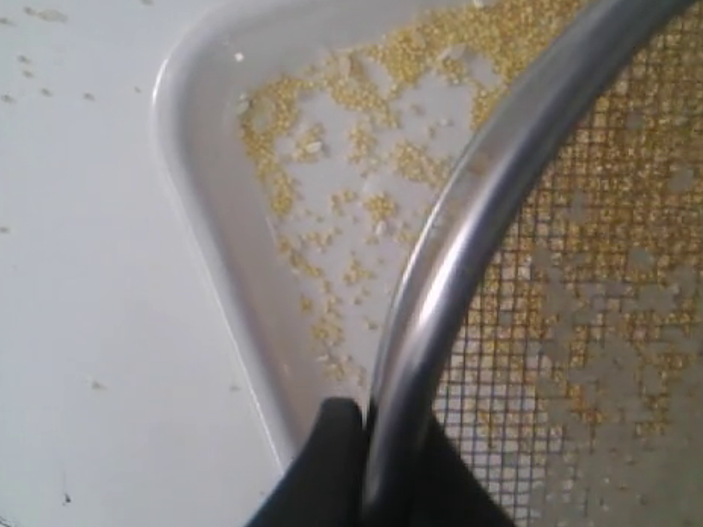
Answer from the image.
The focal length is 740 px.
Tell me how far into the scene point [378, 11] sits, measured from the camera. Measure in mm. The depth is 179 millimeters.
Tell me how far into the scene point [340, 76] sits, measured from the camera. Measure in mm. The depth is 182 millimeters.
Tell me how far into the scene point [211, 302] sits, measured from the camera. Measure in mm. The depth is 195 millimeters.
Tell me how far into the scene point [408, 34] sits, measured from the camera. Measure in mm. The depth is 181 millimeters.
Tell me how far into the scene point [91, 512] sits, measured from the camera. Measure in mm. The depth is 204 millimeters.
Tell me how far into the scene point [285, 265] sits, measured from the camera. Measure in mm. The depth is 192 millimeters.
